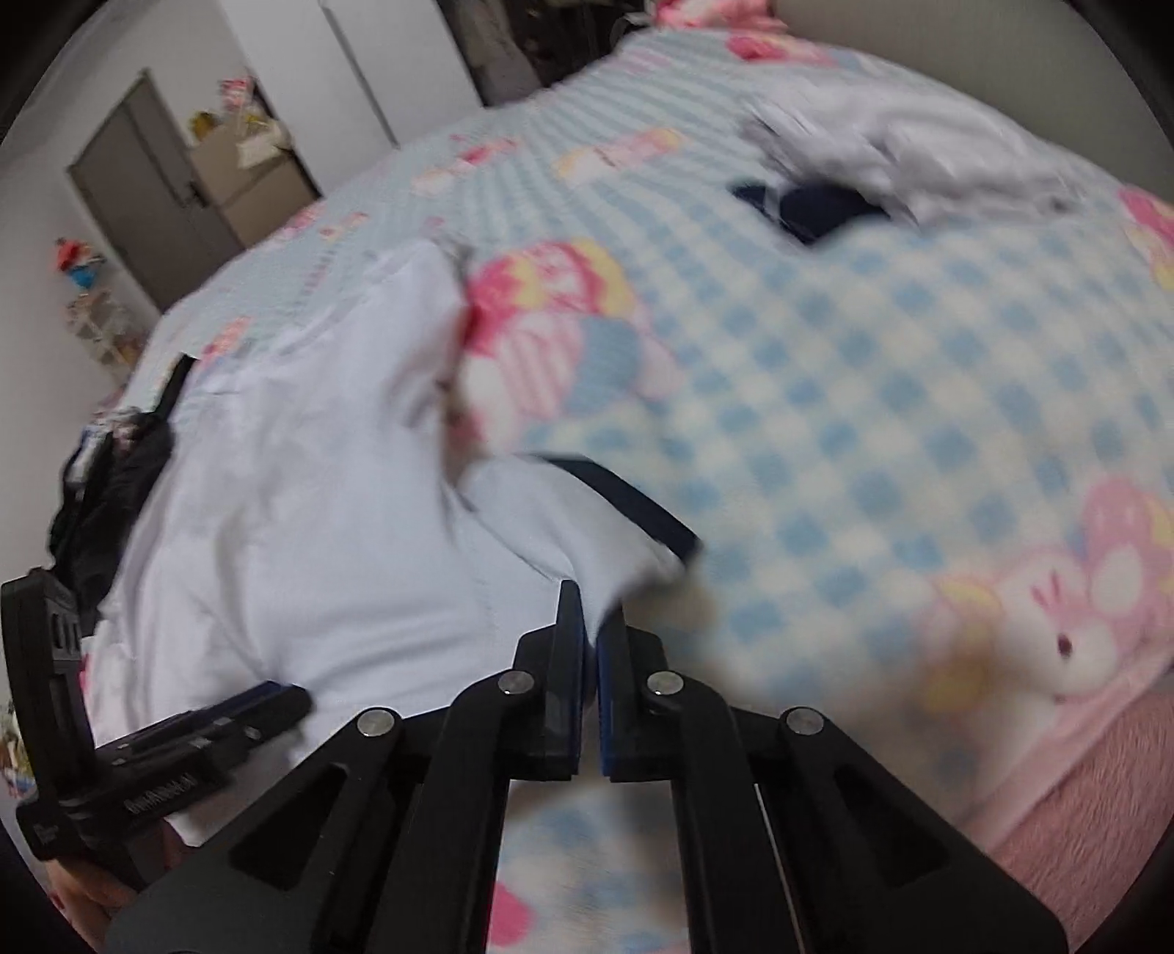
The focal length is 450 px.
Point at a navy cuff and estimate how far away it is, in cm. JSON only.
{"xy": [631, 506], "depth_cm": 15.3}
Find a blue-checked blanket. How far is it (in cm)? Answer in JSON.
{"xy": [844, 411], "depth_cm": 15.0}
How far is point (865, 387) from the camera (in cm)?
14.4
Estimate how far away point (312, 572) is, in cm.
18.7
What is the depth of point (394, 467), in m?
0.196
